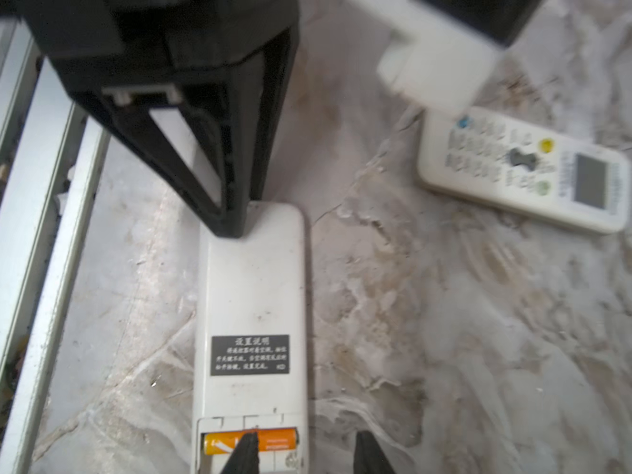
To slide the remote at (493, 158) toward the battery at (274, 440), which way do I push it, left or right, from the camera's view?
=> left
If the gripper drifted off the remote and ended up over the battery at (274, 440), which way did it drift, right or left?
=> left
